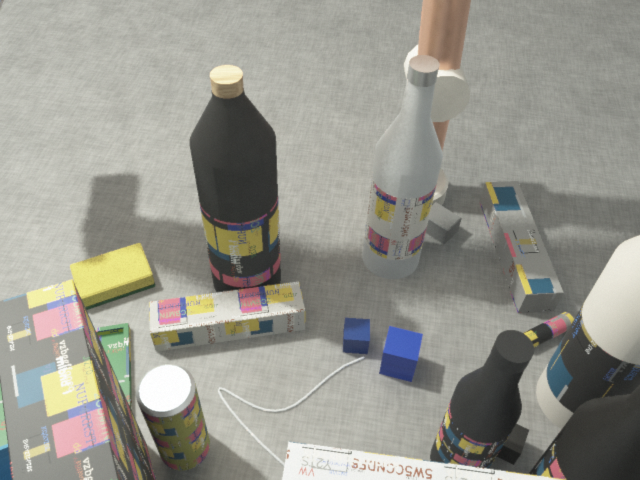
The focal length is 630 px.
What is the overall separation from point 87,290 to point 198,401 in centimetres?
25.9

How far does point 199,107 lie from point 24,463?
0.767 metres

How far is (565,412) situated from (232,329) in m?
0.378

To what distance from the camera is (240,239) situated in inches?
27.34

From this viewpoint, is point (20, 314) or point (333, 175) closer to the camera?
point (20, 314)

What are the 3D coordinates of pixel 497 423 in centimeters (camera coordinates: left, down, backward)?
(-15.2, 15.7, -54.1)

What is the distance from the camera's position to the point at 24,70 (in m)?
1.102

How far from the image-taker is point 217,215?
67.1 centimetres

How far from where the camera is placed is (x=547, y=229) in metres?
0.889

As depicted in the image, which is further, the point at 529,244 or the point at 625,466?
the point at 529,244

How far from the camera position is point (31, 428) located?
1.244 ft

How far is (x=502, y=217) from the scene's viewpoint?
84.6cm

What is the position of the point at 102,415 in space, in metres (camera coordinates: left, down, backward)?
(0.133, 0.107, -0.386)

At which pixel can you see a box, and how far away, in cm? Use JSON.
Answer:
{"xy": [226, 316], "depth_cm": 73.1}

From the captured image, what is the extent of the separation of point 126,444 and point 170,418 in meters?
0.098

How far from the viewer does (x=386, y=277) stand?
2.702 ft

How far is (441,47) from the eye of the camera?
0.712 m

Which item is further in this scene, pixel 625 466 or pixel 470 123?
pixel 470 123
